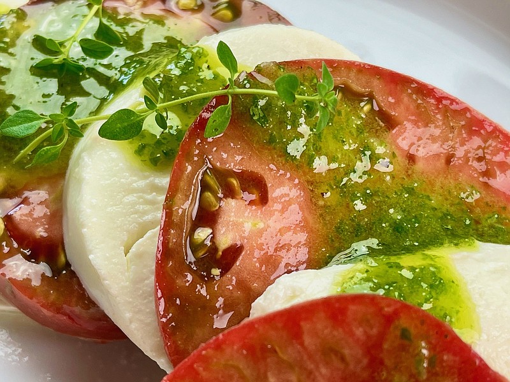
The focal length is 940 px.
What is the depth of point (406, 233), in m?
0.172
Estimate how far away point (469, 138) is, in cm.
18.4
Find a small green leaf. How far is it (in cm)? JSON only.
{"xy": [122, 125], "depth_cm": 16.7}
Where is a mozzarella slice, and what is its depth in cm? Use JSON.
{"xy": [140, 193], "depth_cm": 17.5}
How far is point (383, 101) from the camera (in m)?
0.181
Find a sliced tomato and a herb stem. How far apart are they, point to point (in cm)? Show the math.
Sliced tomato: pixel (225, 236), depth ~ 16.4 cm
Herb stem: pixel (194, 98), depth ~ 17.1 cm
Offset across the image ~ 2.6 cm
Depth offset = 17.1 - 16.4 = 0.7 cm
Total distance = sqrt(offset across the image**2 + depth offset**2) = sqrt(2.6**2 + 0.7**2) = 2.7 cm
